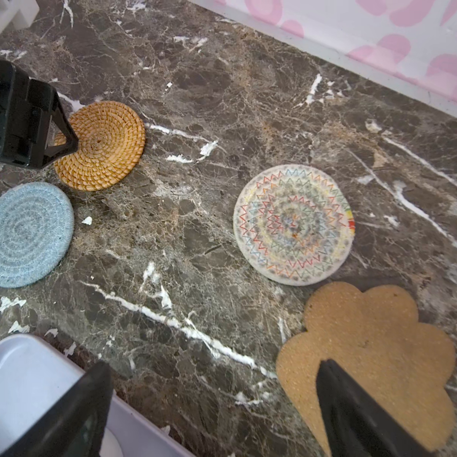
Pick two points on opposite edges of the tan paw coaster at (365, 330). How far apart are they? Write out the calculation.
Physical size ≈ 12.5 cm
Edges: (276, 370), (454, 363)
Size in pixels = √((454 - 276)² + (370 - 363)²) = 178 px
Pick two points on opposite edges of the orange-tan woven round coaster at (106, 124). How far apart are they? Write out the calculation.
Physical size ≈ 10.5 cm
Edges: (87, 190), (117, 101)
Size in pixels = √((117 - 87)² + (190 - 101)²) = 94 px
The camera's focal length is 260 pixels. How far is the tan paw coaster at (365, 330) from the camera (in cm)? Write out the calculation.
Depth = focal length × physical size / size in pixels = 260 × 12.5 / 178 = 18.3 cm
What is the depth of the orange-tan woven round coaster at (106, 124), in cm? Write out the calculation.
Depth = focal length × physical size / size in pixels = 260 × 10.5 / 94 = 29.0 cm
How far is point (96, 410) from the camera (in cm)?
8.3
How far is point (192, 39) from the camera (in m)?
0.320
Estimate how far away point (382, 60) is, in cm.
28.3
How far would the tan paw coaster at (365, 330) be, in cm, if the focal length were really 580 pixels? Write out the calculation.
Depth = focal length × physical size / size in pixels = 580 × 12.5 / 178 = 40.7 cm
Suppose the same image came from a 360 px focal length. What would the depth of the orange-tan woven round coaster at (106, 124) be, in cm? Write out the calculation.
Depth = focal length × physical size / size in pixels = 360 × 10.5 / 94 = 40.2 cm
